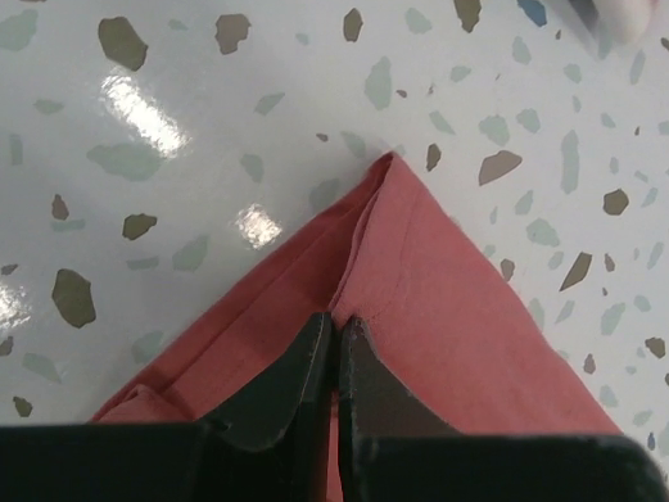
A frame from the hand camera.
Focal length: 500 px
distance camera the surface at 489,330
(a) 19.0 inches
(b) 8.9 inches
b
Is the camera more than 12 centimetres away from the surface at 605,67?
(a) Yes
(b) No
a
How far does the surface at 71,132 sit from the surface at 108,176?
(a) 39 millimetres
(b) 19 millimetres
b
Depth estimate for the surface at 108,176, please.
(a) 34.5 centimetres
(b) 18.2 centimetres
b
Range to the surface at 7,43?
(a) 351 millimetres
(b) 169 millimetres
b
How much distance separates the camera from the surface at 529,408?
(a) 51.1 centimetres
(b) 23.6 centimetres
b
